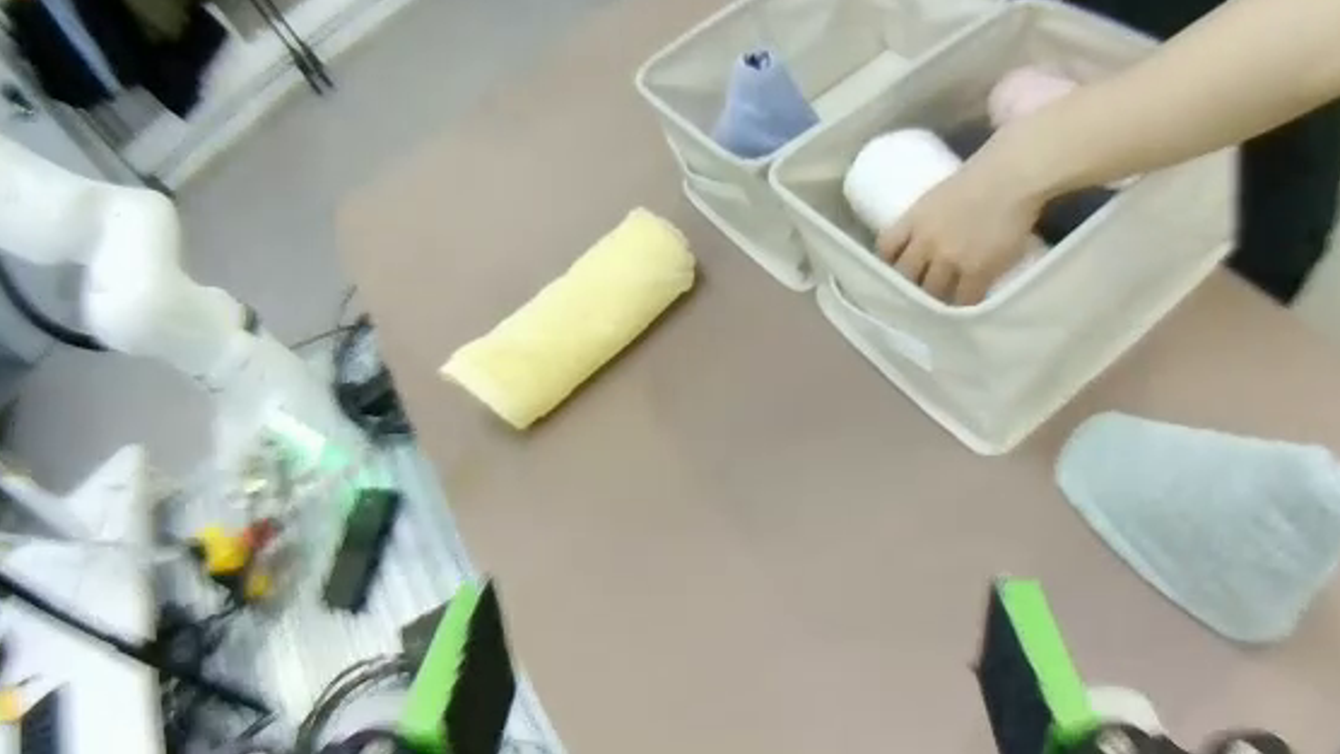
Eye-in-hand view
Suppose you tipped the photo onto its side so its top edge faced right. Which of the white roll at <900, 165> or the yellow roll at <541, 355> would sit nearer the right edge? The white roll
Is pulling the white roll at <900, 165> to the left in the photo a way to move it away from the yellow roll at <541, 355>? No
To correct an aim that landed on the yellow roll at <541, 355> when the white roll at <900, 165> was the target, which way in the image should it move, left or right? Right
